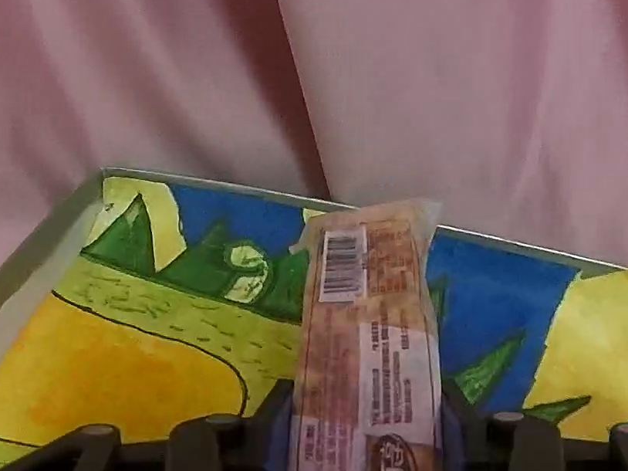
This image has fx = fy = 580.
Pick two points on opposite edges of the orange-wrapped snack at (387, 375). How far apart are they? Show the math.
Real span: about 3.4 cm
Edges: (296, 381), (438, 373)
Apparent span = sqrt((438 - 296)^2 + (381 - 373)^2) = 142 px
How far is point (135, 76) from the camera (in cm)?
27.1
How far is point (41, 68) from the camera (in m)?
0.245
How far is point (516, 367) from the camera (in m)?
0.273
